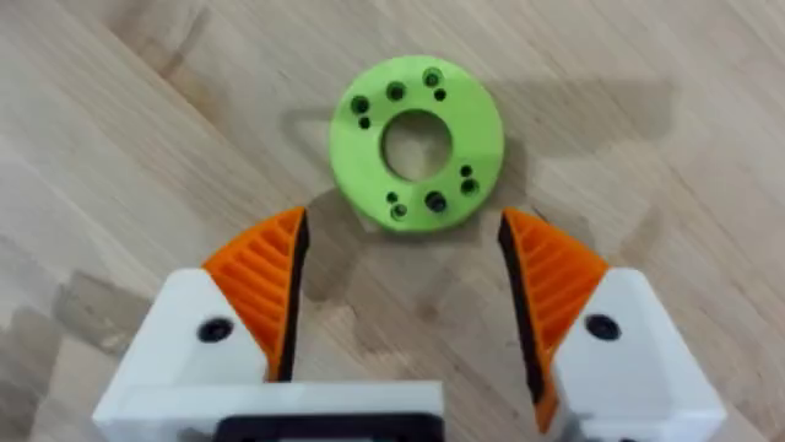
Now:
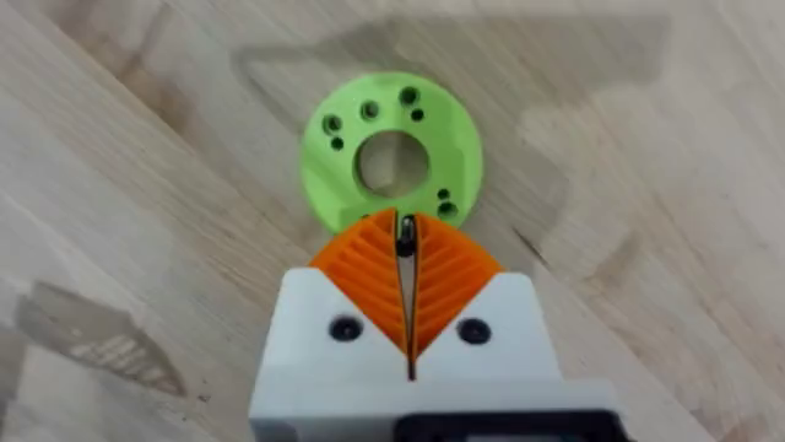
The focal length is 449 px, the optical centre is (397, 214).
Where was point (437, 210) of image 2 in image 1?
[459, 188]
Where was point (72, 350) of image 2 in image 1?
[104, 342]
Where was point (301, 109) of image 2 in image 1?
[329, 97]
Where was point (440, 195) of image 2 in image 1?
[463, 172]
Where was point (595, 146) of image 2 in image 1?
[608, 123]
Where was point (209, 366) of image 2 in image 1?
hidden
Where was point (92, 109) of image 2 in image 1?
[137, 104]
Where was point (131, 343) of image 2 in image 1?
hidden
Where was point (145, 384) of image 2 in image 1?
hidden
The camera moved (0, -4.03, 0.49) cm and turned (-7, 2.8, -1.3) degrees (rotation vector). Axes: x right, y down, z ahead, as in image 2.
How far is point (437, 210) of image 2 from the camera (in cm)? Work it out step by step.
Same point in image 1: (459, 188)
Lens distortion: small
Without the rotation = (459, 188) rotated by (7, -2.8, 1.3) degrees = (439, 134)
Disparity in y = 134 - 210 = -76 px
Pixels from centre = 134 - 214 = -80 px
Depth = (focal length * move down - pixels from centre * move ahead) / disparity = (449 * (-4.03) - (-80) * 0.49) / (-76) = (-1809.47 - (-39.2)) / (-76) = -1770.27 / (-76) = 23.3 cm
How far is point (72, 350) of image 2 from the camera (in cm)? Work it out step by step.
Same point in image 1: (104, 342)
Lens distortion: small
Without the rotation = (104, 342) rotated by (7, -2.8, 1.3) degrees = (78, 281)
Disparity in y = 281 - 350 = -69 px
Pixels from centre = 281 - 214 = 67 px
Depth = (focal length * move down - pixels from centre * move ahead) / disparity = (449 * (-4.03) - 67 * 0.49) / (-69) = (-1809.47 - 32.83) / (-69) = -1842.3 / (-69) = 26.7 cm
